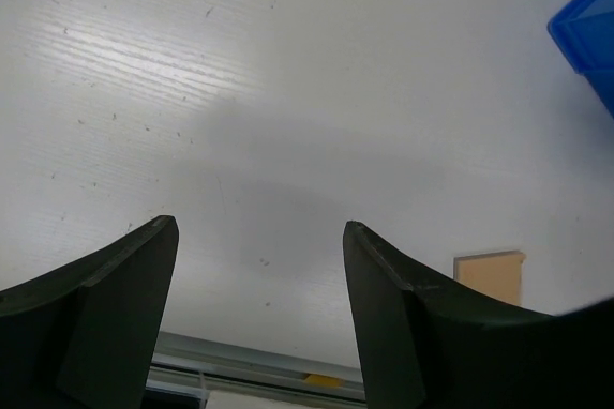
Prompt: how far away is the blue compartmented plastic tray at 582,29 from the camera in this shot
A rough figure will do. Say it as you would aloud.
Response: thirty-four centimetres

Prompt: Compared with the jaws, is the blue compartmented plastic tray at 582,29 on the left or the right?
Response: right

